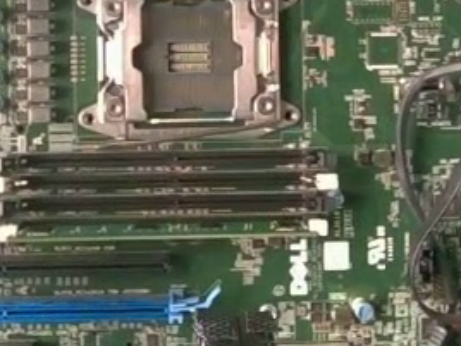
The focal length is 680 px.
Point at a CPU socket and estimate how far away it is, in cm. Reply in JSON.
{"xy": [190, 45], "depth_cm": 31.8}
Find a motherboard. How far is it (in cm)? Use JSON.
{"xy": [147, 66], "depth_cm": 31.7}
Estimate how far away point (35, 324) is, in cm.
31.8
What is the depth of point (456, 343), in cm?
31.2
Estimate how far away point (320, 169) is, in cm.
31.4
